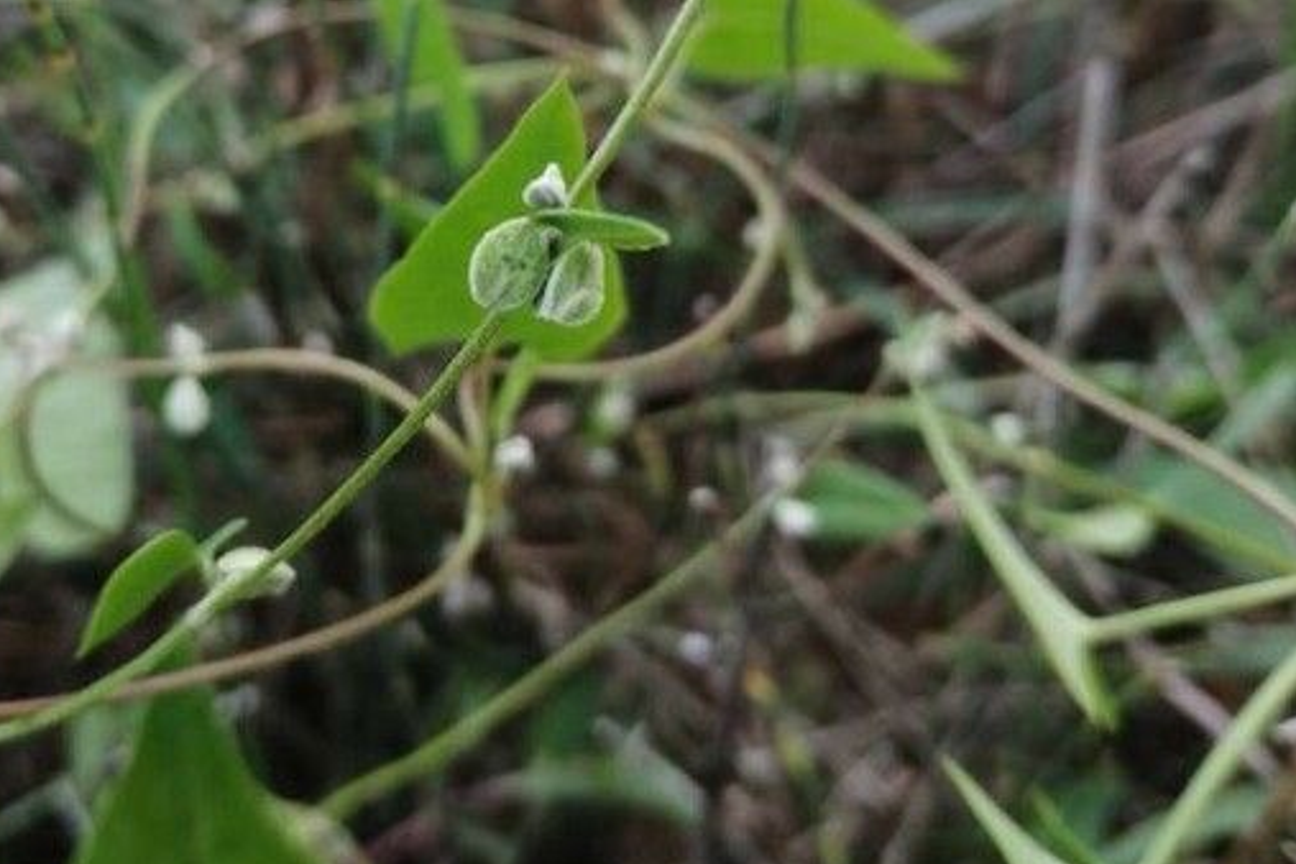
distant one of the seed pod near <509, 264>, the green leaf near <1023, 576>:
the green leaf
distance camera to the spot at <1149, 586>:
20.5 centimeters
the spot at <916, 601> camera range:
21.2 centimeters
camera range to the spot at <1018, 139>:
24.3 centimeters
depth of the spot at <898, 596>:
21.2 centimeters
